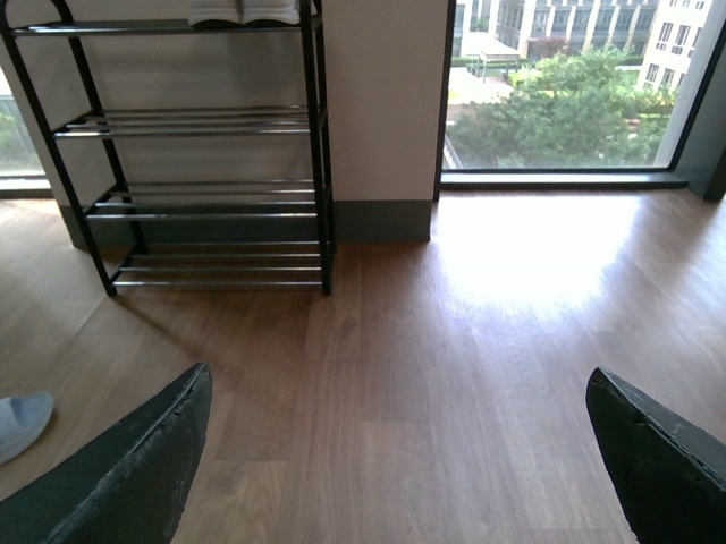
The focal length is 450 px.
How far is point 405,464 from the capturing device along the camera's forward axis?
646 mm

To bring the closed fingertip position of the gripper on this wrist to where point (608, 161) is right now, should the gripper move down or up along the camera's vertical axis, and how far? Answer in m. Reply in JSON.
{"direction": "up", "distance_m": 0.424}

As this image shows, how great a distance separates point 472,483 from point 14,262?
119.6cm

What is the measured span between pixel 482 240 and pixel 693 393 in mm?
598

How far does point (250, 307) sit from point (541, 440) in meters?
0.612

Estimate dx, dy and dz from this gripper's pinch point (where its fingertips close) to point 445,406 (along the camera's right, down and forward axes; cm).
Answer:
(12.5, 18.7, 63.2)

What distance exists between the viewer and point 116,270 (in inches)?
43.69

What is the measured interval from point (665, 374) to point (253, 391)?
0.711m

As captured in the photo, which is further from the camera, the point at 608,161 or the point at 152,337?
the point at 608,161

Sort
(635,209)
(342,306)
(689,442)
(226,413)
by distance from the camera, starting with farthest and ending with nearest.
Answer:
(635,209), (342,306), (226,413), (689,442)

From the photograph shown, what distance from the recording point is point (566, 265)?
1.093 meters

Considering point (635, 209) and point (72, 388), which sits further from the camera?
point (635, 209)

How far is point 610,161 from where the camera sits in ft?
5.089

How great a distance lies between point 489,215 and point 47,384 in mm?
1150

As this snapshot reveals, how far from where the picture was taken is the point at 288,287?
3.384 feet

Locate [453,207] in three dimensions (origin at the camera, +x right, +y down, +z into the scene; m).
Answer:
(0.278, -0.216, 1.401)

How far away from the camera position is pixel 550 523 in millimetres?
572

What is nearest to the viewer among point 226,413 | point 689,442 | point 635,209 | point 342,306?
point 689,442

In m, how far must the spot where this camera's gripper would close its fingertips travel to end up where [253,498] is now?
0.597

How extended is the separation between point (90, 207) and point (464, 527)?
1.048 m

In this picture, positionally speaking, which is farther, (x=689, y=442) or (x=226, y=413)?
(x=226, y=413)

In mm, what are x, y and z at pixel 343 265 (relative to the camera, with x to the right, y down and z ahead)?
(-50, -29, 1110)

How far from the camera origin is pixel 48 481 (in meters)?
0.064

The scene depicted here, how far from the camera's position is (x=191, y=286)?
104.0 cm

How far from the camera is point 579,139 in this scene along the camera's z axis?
1.521 m

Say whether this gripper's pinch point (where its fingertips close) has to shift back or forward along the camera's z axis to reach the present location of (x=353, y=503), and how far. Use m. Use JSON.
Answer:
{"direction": "forward", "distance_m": 0.496}

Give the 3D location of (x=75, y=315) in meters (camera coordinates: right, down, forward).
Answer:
(-0.605, 0.080, 0.941)
